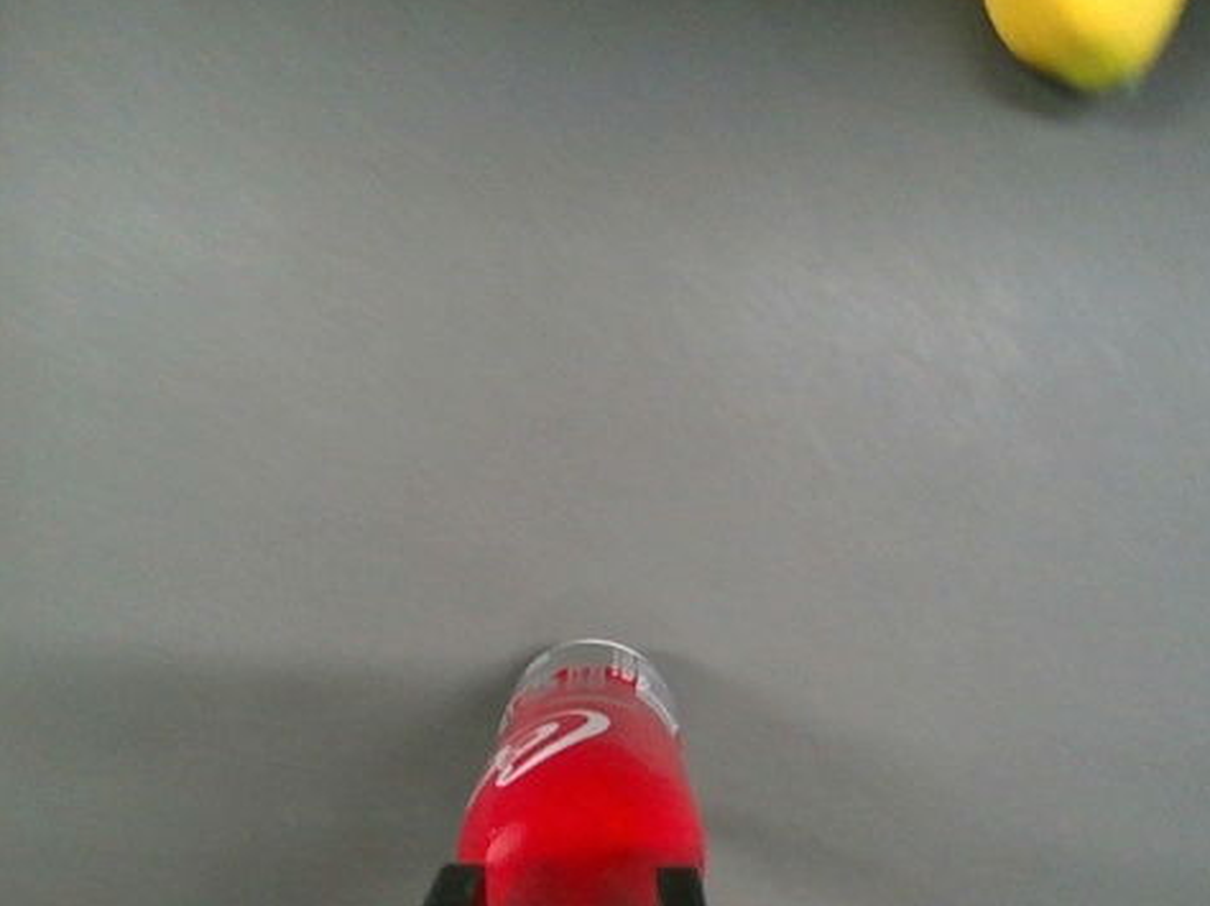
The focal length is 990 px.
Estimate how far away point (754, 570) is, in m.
0.327
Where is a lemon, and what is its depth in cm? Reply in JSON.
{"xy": [1086, 26], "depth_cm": 27.3}
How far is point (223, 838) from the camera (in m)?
0.340
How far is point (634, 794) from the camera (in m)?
0.186
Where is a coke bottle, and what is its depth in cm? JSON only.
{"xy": [583, 810], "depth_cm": 17.9}
